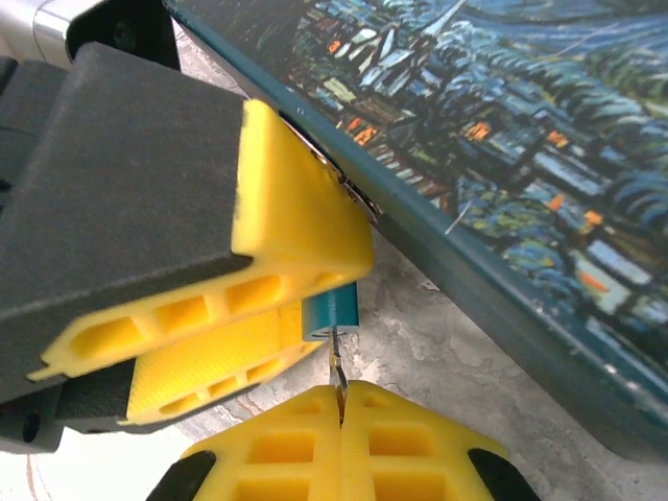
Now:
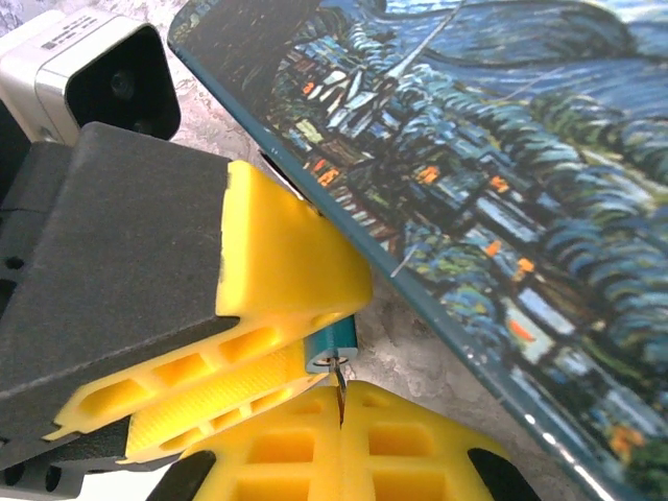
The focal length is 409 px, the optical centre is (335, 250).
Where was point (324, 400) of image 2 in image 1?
moved
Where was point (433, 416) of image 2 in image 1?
on the gripper
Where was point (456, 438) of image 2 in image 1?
on the gripper
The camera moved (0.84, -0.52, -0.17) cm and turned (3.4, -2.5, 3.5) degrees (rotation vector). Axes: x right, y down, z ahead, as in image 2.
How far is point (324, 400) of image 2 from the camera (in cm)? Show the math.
In image 1: it moved, so can't triangulate
Estimated depth ≈ 8.2 cm
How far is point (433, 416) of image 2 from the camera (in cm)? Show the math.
In image 1: it moves with the camera, so can't triangulate
Estimated depth ≈ 7.4 cm
